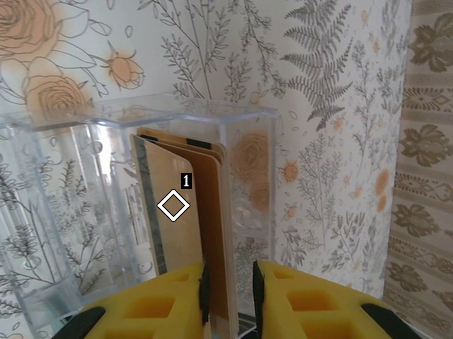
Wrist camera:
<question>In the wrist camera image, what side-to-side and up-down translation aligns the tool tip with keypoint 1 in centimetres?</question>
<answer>left: 2.2 cm; up: 1.5 cm</answer>
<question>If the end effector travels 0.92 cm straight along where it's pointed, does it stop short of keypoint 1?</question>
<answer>yes</answer>
